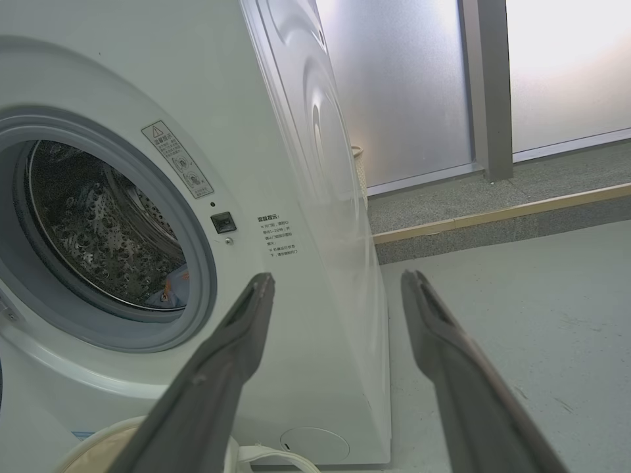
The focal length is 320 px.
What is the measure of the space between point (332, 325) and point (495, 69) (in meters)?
1.015

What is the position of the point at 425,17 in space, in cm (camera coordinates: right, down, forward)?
(34.6, -69.6, 99.3)

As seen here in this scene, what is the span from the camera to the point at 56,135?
0.336 meters

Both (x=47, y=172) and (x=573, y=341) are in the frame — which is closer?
(x=47, y=172)

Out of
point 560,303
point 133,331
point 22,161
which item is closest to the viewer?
point 22,161

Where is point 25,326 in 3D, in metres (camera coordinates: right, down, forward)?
(-0.450, 0.139, 0.512)

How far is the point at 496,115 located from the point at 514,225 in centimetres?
37.0

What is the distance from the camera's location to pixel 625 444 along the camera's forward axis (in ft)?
1.473

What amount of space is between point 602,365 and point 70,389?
0.950 meters

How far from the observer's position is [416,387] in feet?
2.164

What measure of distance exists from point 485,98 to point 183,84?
3.387 feet

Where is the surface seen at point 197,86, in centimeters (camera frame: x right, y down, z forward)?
(-10.1, -12.8, 28.0)

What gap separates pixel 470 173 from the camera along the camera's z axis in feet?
3.852

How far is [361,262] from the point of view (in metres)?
0.571

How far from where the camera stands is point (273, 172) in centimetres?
30.6

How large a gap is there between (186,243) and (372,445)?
0.406 m

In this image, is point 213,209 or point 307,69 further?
point 307,69

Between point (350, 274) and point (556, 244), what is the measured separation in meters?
0.814

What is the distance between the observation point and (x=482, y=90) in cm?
100.3

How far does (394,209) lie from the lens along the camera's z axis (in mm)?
1168

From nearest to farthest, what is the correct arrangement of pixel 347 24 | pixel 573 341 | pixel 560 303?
pixel 573 341 → pixel 560 303 → pixel 347 24

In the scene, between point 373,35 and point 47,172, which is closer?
point 47,172

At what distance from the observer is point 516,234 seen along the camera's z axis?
987 mm
